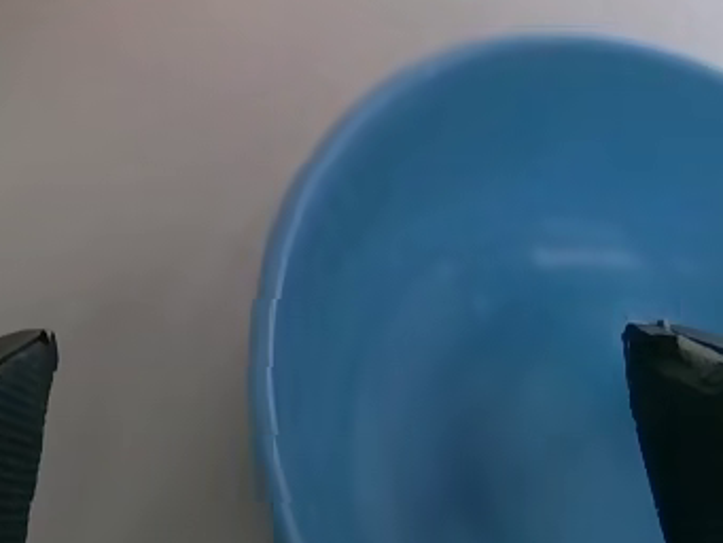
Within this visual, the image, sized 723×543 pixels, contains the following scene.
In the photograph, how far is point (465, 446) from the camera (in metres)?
0.159

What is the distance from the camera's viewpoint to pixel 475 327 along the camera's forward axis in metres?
0.168

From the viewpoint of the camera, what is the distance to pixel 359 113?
12.8 cm

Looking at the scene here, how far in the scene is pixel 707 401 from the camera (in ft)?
0.283

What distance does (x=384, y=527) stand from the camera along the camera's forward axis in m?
0.144

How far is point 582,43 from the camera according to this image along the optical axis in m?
0.154

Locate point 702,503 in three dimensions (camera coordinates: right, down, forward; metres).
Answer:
(0.033, 0.023, 0.087)

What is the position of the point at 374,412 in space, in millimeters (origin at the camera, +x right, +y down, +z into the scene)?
(2, 25, 152)

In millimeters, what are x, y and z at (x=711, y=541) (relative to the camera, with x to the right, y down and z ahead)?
(33, 26, 85)

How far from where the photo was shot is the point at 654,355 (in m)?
0.098

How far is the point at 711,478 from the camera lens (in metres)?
0.085

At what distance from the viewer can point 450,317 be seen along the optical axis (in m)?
0.166
